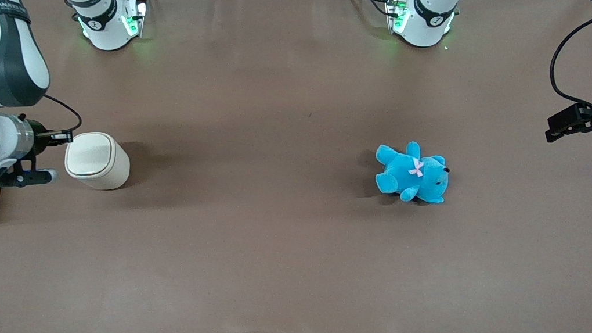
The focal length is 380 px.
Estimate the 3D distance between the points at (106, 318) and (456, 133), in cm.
112.5
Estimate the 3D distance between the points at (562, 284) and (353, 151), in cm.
63.9
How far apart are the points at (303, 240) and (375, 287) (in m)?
0.224
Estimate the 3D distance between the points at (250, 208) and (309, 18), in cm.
69.0
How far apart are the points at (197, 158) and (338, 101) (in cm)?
47.5
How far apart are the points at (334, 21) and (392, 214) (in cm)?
68.6
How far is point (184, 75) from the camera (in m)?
1.253
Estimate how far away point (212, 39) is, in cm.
129.2
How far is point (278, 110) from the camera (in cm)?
120.2
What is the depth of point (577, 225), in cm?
105.7
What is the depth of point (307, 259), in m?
1.039
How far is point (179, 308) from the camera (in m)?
1.004
